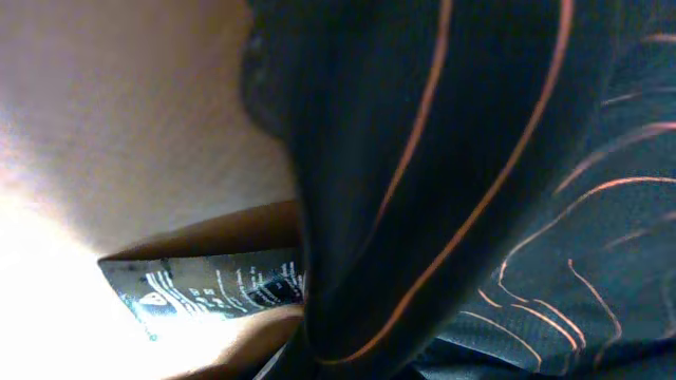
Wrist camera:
Quick one: depth of the printed label @ (212, 285), in centimeters?
7.7 cm

How far from the camera would you say pixel (64, 338) is, in centimeters?
8.2 cm

quick check: pixel (358, 276) or pixel (408, 95) closer to cam?
pixel (408, 95)

Camera-to-pixel (228, 325) range, in centimeters?
8.8 cm

For this image, determine the depth of pixel (302, 169). In centimeters, please.
6.6 cm

Determine whether pixel (124, 227) is positioned at a distance of less than 10 cm from the camera. Return a boolean.
true

Could you tell me how far apart pixel (302, 169) and pixel (408, 95) really are, in centimeters?
2.4 cm

